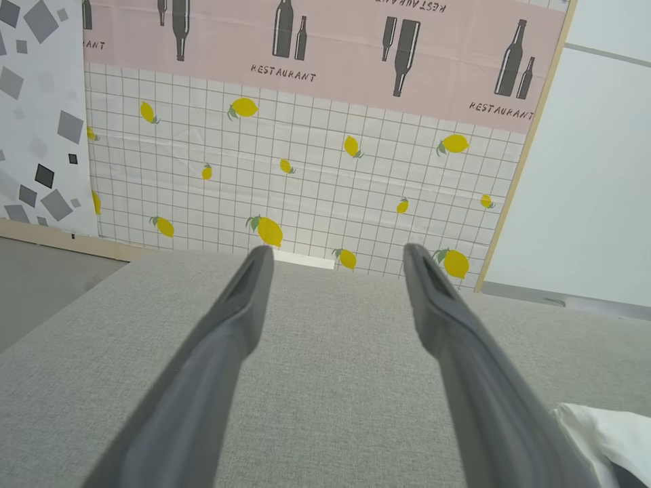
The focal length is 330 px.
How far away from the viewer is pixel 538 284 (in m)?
1.256

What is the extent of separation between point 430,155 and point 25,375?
93.3 centimetres

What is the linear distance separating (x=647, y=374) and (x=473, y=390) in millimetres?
482

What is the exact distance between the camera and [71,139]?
98.8 cm

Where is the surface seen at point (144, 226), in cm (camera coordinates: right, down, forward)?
(-59.8, -6.1, 108.9)

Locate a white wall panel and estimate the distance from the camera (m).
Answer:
(650, 170), 1.075 m

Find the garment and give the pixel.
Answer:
(650, 440)

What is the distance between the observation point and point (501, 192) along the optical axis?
956 millimetres

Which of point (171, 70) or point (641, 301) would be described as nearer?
point (171, 70)

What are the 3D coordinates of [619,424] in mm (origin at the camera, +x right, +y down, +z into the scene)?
(253, 156, 279)

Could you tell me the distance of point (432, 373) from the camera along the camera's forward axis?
0.344 meters

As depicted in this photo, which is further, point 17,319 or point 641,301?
point 641,301

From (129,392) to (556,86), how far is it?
50.94 inches

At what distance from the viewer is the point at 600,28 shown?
0.934m

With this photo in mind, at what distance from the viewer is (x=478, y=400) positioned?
7.8 cm

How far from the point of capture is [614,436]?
0.270 m

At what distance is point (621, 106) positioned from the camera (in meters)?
1.009

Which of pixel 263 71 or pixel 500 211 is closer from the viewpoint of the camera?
pixel 263 71

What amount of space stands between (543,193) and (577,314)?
2.476 ft
